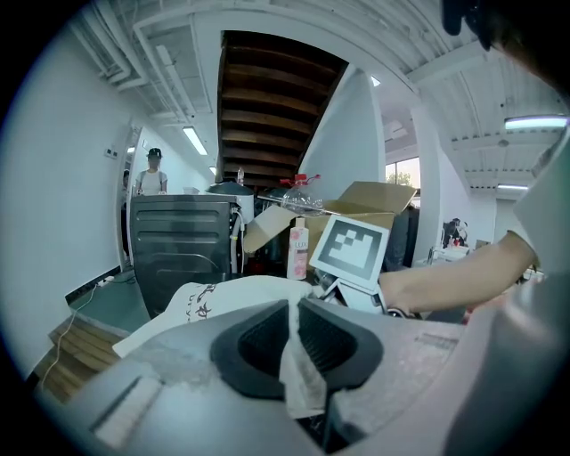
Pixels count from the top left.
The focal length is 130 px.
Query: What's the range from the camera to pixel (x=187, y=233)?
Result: Roughly 500 mm.
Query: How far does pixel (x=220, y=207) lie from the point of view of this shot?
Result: Maybe 529 mm.
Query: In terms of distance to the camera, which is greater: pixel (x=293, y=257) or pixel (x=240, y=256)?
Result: That would be pixel (x=240, y=256).
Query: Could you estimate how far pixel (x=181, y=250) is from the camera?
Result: That's 498 mm.
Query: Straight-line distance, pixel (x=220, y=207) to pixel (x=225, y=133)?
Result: It comes to 1577 mm.
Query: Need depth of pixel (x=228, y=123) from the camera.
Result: Close to 1318 mm.
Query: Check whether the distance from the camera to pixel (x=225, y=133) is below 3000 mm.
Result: yes
